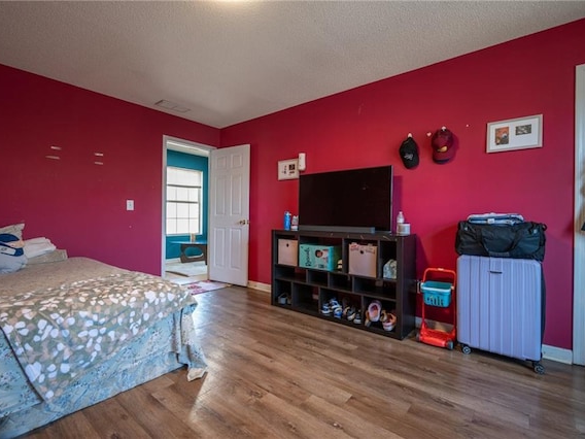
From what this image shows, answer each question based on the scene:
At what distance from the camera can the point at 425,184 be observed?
2.83m

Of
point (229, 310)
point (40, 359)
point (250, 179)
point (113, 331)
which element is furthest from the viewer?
point (250, 179)

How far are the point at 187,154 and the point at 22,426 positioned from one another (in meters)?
5.95

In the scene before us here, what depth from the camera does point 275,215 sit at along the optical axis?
13.2 feet

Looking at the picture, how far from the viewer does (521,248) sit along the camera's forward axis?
6.94 ft

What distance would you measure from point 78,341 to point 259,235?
2.87 meters

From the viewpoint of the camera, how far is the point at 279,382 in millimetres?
1830

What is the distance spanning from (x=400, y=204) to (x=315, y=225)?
0.90m

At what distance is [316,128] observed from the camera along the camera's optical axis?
11.8ft

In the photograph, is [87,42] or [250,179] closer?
[87,42]

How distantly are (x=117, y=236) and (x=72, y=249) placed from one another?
49cm

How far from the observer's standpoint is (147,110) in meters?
3.78

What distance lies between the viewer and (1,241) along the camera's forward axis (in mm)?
2208

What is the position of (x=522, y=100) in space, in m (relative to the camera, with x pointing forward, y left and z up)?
(2.37, -1.81, 0.94)

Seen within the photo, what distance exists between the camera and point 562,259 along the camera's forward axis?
7.29ft

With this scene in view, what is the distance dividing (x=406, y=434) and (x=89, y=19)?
326 cm

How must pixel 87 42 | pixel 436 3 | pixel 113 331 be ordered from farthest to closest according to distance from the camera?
pixel 87 42 > pixel 436 3 > pixel 113 331

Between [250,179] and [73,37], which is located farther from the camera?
[250,179]

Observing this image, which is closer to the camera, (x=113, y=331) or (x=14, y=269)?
(x=113, y=331)

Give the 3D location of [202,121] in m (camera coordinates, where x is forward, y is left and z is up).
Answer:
(4.34, 1.35, 1.47)

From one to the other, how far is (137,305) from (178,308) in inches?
10.6

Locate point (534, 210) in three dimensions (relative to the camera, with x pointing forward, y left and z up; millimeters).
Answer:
(2318, -1857, 68)

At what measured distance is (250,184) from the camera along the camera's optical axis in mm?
4292
